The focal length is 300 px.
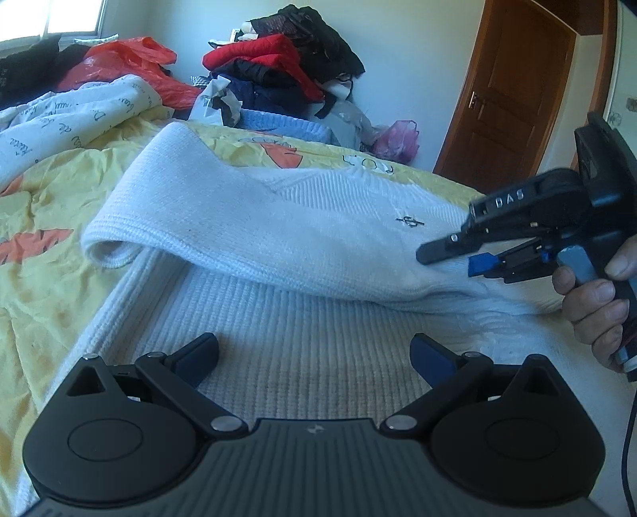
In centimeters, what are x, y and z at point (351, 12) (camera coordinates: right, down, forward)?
(26.4, -182.9, 154.9)

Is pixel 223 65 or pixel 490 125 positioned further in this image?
pixel 490 125

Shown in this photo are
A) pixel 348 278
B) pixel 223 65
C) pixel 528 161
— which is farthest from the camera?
pixel 528 161

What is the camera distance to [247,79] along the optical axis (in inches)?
49.61

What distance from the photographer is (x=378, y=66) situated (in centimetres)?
177.0

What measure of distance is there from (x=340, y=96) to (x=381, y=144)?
427 mm

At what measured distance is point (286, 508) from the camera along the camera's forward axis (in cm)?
3.7

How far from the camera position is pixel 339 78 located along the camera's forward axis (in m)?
1.587

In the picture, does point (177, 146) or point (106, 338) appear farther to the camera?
point (177, 146)

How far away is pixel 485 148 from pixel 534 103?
0.646 m

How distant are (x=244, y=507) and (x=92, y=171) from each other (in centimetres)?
35.3

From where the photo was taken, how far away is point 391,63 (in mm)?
1744

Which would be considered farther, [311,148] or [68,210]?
[311,148]

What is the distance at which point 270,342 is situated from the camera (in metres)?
0.154

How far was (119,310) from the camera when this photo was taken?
0.408ft

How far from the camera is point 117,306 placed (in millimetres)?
125

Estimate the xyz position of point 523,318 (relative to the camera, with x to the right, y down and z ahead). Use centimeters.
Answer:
(19.6, 5.0, 22.7)

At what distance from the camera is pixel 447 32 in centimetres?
152.2

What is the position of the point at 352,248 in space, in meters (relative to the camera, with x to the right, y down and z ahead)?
(0.028, -0.012, 0.216)

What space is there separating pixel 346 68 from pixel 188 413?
2112 mm

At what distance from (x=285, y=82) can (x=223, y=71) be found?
0.362 meters

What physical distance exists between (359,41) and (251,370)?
2.300m

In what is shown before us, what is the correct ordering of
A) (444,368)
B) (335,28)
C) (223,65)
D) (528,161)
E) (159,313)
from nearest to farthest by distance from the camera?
(444,368) < (159,313) < (223,65) < (335,28) < (528,161)
